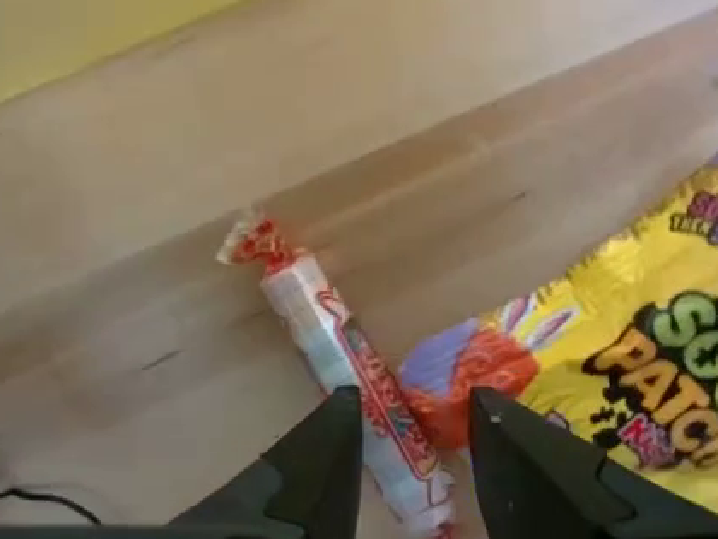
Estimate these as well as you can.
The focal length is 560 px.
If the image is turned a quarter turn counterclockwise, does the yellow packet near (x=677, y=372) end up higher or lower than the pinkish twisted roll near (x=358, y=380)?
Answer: higher
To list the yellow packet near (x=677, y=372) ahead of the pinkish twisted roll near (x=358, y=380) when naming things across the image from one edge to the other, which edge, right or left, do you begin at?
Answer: right
